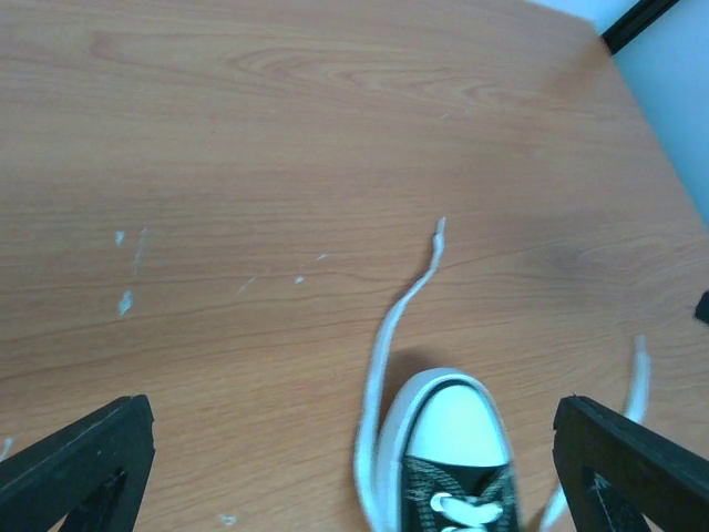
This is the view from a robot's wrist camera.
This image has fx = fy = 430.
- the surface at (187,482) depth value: 8.3 inches
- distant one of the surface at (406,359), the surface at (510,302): the surface at (510,302)
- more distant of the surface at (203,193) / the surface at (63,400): the surface at (203,193)
